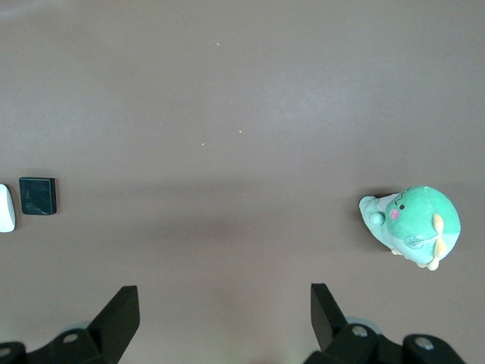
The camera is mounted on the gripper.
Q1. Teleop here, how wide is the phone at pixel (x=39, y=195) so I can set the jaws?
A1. About 7.6 centimeters, judging by the image.

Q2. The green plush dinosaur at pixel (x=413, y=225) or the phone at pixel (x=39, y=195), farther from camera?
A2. The phone lies farther out.

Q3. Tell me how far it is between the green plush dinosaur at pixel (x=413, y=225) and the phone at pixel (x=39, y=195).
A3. It comes to 73.7 centimeters.

